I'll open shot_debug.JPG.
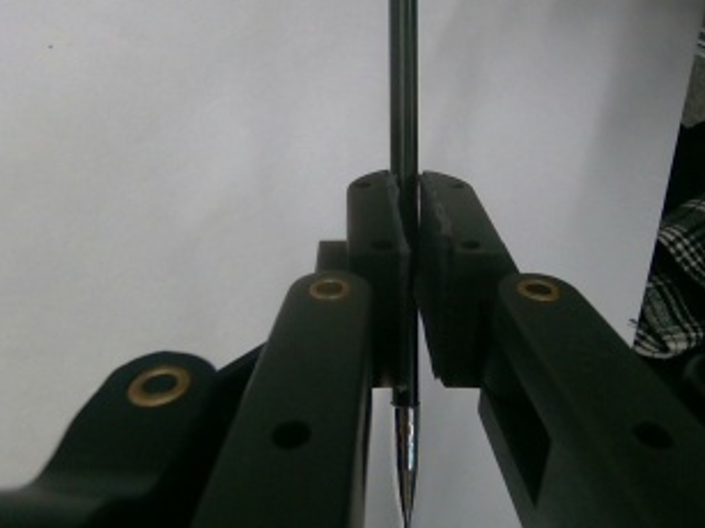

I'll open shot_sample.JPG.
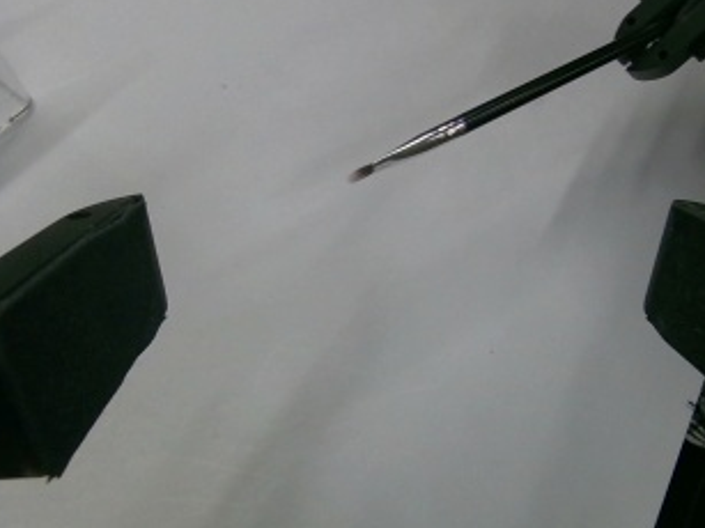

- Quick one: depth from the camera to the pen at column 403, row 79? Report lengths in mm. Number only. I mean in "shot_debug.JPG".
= 114
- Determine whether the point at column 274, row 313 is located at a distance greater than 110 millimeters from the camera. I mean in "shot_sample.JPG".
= Yes
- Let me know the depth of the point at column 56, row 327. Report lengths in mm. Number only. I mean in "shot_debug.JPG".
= 163
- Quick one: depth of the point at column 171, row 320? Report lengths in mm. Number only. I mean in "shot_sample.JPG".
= 189
